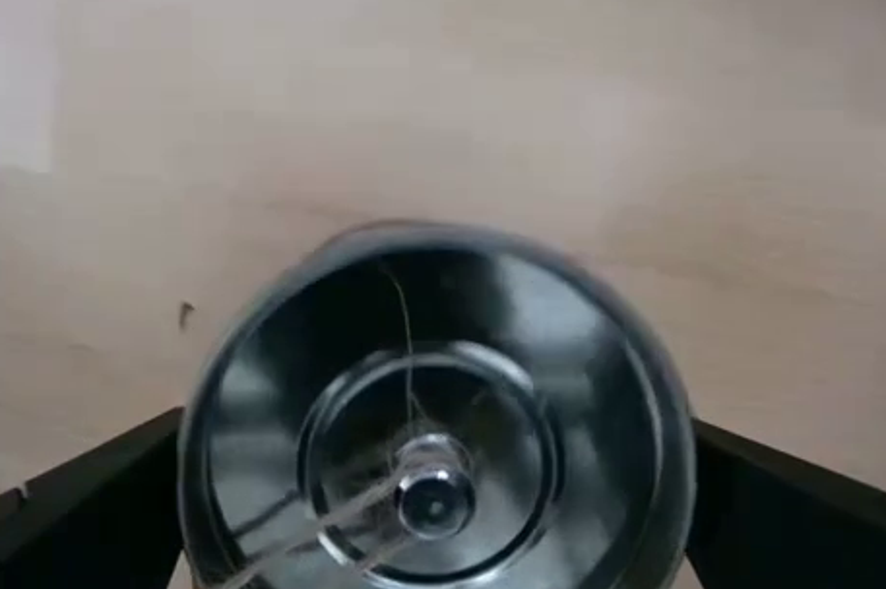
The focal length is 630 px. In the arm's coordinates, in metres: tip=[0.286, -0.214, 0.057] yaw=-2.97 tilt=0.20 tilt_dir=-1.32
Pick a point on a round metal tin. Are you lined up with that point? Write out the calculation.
Round metal tin: at (431, 479)
Going straight down, the gripper lands at: (435, 441)
Offset right in the picture ~ -0.002 m
Offset up in the picture ~ 0.003 m
Picture right, in the arm's axes = (cos(yaw), sin(yaw)) = (cos(-2.97), sin(-2.97)) = (-0.985, -0.171)
Picture up, in the arm's axes = (-sin(yaw), cos(yaw)) = (0.171, -0.985)
Move = offset right * picture right + offset up * picture up = -0.002 * (-0.985, -0.171) + 0.003 * (0.171, -0.985) = (0.002, -0.003) m
Goal = tip + move = (0.286, -0.214) + (0.002, -0.003) = (0.288, -0.217) m
Length of the move = sqrt(0.002**2 + (-0.003)**2) = 0.004 m
Lined up (within 0.02 m)? 0.004 < 0.02, so yes
